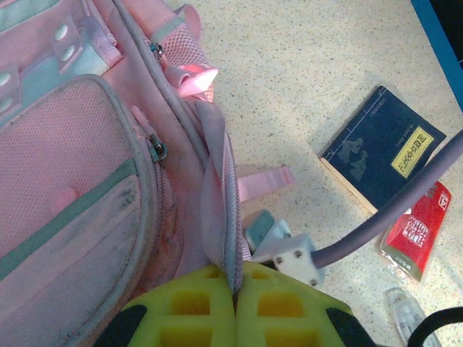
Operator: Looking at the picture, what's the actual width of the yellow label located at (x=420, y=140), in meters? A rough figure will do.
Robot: 0.03 m
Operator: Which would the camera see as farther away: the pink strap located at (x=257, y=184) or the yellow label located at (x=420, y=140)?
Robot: the yellow label
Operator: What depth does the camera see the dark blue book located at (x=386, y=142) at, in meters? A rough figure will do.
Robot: 0.42 m
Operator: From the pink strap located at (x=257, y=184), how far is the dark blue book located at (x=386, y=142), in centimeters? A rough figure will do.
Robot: 23 cm
